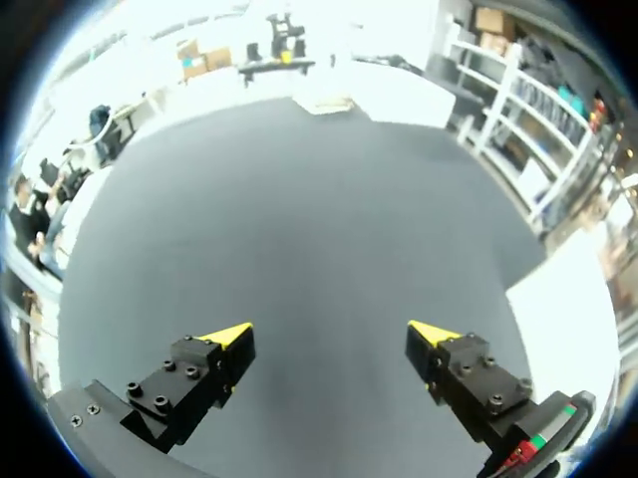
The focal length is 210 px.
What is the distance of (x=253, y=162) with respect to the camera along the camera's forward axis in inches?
16.04

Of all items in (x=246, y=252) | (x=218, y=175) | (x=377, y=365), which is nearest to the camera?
(x=377, y=365)

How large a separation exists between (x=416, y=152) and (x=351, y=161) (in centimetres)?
20.1

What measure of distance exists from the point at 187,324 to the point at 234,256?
0.396 ft

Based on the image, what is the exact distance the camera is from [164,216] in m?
0.316

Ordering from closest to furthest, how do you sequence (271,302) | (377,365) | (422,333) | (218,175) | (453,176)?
(422,333)
(377,365)
(271,302)
(218,175)
(453,176)

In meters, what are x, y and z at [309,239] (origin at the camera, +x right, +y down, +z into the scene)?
(-0.029, -0.013, 0.312)

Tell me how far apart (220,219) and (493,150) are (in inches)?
132.83

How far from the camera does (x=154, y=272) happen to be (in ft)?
0.837

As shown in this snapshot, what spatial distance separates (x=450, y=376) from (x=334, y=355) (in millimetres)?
188

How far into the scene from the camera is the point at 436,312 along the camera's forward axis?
26.3 centimetres

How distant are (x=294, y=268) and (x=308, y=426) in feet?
0.679

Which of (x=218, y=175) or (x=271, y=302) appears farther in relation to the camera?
(x=218, y=175)

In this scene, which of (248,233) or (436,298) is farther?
(248,233)

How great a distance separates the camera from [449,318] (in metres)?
0.259

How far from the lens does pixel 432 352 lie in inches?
3.17

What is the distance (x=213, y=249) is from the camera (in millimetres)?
289

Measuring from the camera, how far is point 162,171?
1.282 feet

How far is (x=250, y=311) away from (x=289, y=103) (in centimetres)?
70.4

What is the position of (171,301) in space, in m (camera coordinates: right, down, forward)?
(-0.227, 0.077, 0.237)

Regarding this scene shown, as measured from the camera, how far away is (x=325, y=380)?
0.684 feet

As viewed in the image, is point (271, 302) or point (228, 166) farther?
point (228, 166)

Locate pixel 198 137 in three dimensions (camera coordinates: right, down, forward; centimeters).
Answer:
(-38.6, -32.6, 47.8)
